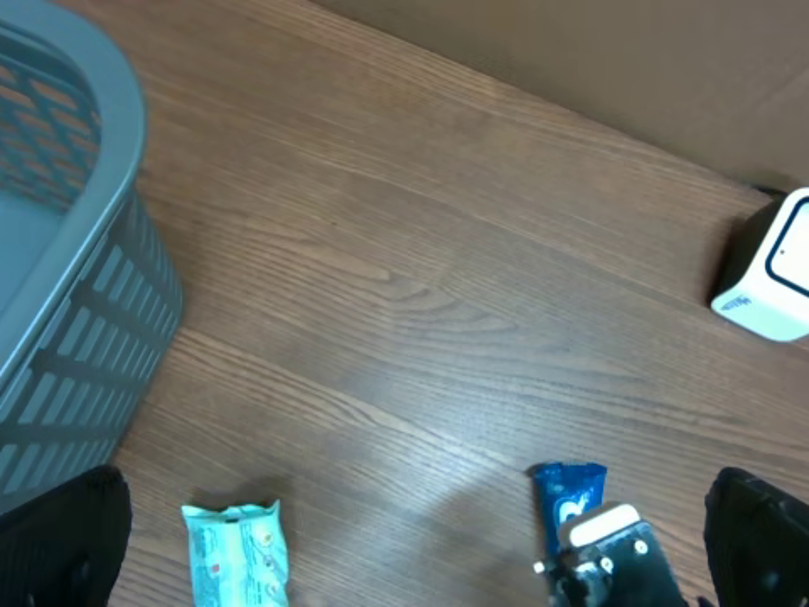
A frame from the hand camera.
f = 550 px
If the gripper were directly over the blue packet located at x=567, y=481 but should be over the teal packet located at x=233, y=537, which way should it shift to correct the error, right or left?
Left.

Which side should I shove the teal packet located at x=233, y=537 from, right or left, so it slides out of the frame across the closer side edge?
Right.

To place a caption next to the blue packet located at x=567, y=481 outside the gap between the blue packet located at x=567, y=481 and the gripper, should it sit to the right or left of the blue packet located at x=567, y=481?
Right.

